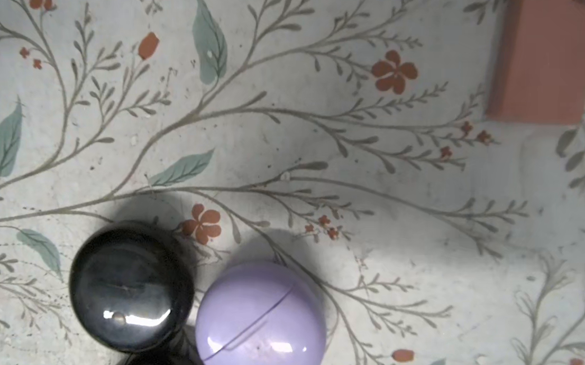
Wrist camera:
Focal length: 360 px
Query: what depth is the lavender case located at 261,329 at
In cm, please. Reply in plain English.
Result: In camera coordinates, the lavender case located at 261,329 has a depth of 12.4 cm.
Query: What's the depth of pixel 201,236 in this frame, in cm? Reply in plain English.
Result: The depth of pixel 201,236 is 14.2 cm.
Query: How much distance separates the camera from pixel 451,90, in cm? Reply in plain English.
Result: Pixel 451,90 lies at roughly 13.4 cm from the camera.
